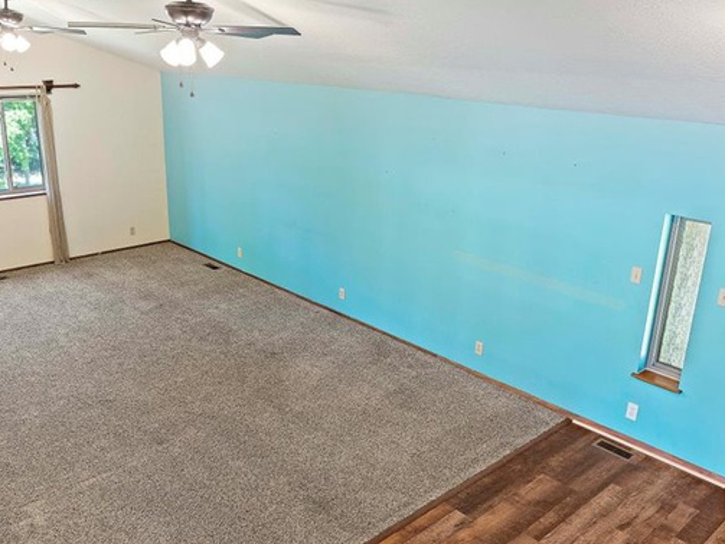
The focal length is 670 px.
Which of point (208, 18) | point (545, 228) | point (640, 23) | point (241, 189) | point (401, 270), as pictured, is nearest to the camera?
point (640, 23)

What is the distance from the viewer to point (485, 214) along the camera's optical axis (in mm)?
5451

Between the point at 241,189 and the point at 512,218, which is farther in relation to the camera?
the point at 241,189

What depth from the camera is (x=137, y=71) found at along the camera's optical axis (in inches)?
322

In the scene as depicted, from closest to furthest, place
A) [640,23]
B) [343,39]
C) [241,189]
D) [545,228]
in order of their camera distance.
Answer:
[640,23] → [343,39] → [545,228] → [241,189]

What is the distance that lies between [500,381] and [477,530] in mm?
1915

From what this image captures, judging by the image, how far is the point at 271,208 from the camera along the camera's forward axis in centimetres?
739

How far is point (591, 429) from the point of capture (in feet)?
16.5

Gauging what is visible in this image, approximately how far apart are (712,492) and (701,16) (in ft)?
10.5

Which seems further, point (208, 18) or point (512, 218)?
point (512, 218)

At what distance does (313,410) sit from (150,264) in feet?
13.1

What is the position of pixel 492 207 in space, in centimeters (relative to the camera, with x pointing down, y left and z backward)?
(-51, -102, -540)

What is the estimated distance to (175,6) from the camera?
322cm

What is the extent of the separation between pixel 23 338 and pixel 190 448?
2.52 metres

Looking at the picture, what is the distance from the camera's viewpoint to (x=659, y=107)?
4.06m

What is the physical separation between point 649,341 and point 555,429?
0.92 metres

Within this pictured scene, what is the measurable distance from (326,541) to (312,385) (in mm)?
1809

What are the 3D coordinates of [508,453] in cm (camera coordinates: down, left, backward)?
(125, -99, -468)

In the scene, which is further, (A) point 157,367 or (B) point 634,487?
(A) point 157,367

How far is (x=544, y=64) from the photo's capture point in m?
3.60

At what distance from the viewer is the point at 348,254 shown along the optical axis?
6.70 m

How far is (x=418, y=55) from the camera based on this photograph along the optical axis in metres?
4.12

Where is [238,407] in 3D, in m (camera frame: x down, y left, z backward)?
(1.04, 0.96, -5.09)
